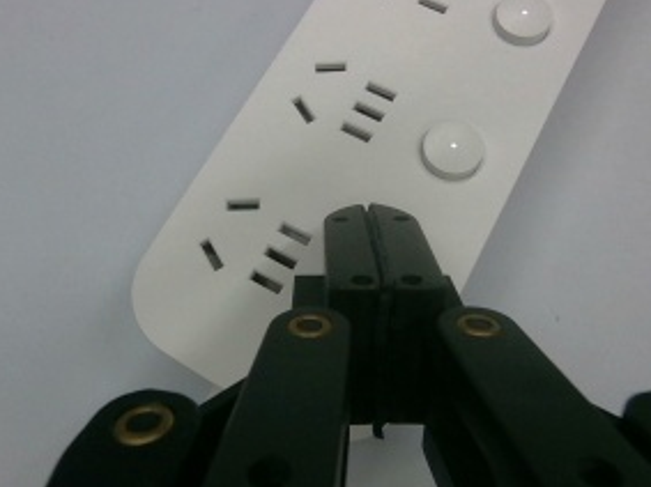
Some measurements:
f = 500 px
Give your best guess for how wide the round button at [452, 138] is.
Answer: 0.6 in
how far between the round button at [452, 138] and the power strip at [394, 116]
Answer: 0.6 in
